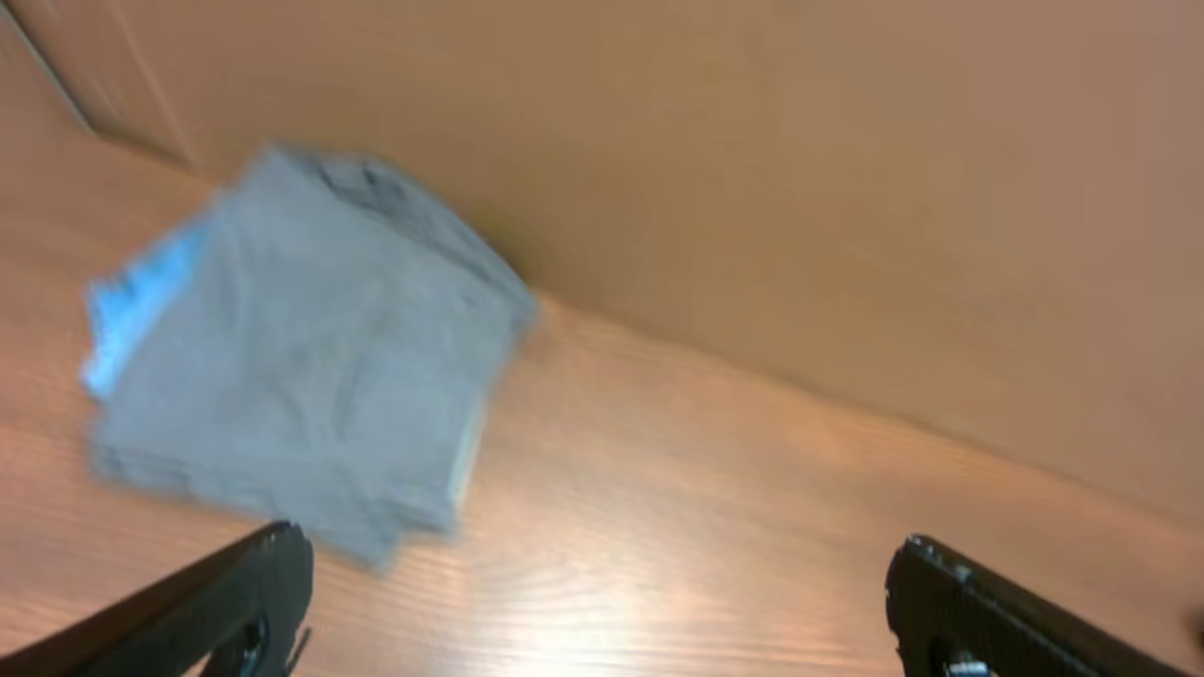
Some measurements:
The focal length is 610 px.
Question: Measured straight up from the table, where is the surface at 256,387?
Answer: Roughly 56 mm.

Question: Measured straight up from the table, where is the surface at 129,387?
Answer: Roughly 50 mm.

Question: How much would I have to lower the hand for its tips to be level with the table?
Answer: Roughly 431 mm.

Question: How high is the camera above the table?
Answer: Roughly 527 mm.

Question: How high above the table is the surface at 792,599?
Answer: Roughly 0 mm.

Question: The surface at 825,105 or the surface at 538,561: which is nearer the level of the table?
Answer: The surface at 538,561.

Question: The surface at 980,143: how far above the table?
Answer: Roughly 339 mm.

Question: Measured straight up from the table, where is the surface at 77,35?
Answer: Roughly 120 mm.

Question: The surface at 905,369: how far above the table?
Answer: Roughly 97 mm.

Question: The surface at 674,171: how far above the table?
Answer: Roughly 225 mm.

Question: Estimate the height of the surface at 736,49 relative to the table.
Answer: Roughly 332 mm.

